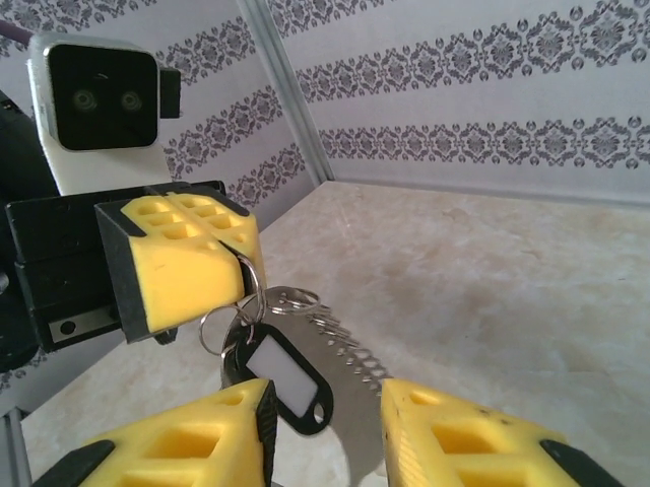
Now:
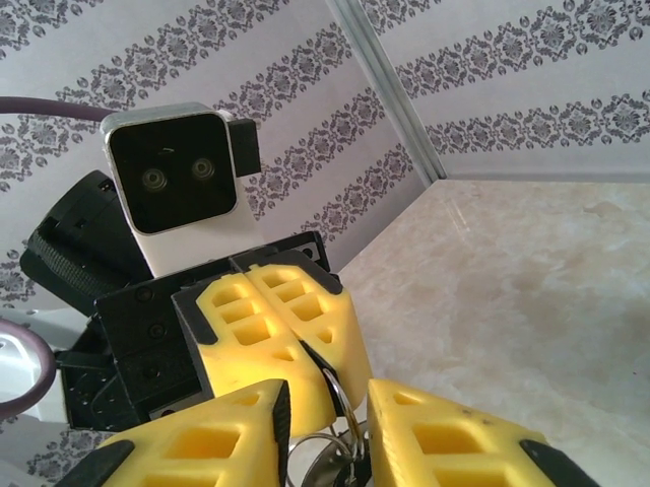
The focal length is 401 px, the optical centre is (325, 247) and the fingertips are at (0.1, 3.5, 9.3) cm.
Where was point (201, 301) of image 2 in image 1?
[126, 210]
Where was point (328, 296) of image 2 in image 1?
[238, 217]
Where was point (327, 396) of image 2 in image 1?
[239, 274]
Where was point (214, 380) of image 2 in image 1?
[142, 266]
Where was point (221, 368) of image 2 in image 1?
[150, 254]
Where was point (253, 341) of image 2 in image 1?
[177, 237]
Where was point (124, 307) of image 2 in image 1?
[38, 215]
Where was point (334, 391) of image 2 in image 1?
[247, 269]
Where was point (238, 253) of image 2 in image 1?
[151, 184]
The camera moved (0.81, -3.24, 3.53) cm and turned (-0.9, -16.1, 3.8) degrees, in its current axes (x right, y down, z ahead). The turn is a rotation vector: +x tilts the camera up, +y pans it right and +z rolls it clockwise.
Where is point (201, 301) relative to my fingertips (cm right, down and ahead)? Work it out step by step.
Same point in image 1: (126, 210)
Lens distortion: small
Without the rotation = (126, 210) rotated by (0.9, 16.1, -3.8) degrees = (250, 216)
Disparity in y = 216 - 301 = -85 px
Pixels from centre = 216 - 247 = -31 px
Depth = (focal length * move down - pixels from centre * move ahead) / disparity = (401 * (-3.24) - (-31) * 3.53) / (-85) = (-1299.24 - (-109.43)) / (-85) = -1189.81 / (-85) = 14.0 cm
Right of the camera = (x - centre x) * depth / focal length = (201 - 325) * 14.0 / 401 = -4.3 cm
Down from the camera = (y - centre y) * depth / focal length = (301 - 247) * 14.0 / 401 = 1.9 cm
From the fingertips = (right, down, depth) - fingertips = (-4.3, 1.9, 14.0) - (0.1, 3.5, 9.3) = (-4.4, -1.6, 4.7) cm
Between the fingers? no
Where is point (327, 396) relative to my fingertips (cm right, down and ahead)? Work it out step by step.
Same point in image 1: (239, 274)
Lens distortion: small
Without the rotation = (239, 274) rotated by (0.9, 16.1, -3.8) degrees = (355, 269)
Disparity in y = 269 - 396 = -127 px
Pixels from centre = 269 - 247 = 22 px
Depth = (focal length * move down - pixels from centre * move ahead) / disparity = (401 * (-3.24) - 22 * 3.53) / (-127) = (-1299.24 - 77.66) / (-127) = -1376.9 / (-127) = 10.8 cm
Right of the camera = (x - centre x) * depth / focal length = (327 - 325) * 10.8 / 401 = 0.1 cm
Down from the camera = (y - centre y) * depth / focal length = (396 - 247) * 10.8 / 401 = 4.0 cm
From the fingertips = (right, down, depth) - fingertips = (0.1, 4.0, 10.8) - (0.1, 3.5, 9.3) = (0.0, 0.5, 1.5) cm
Between the fingers? maybe
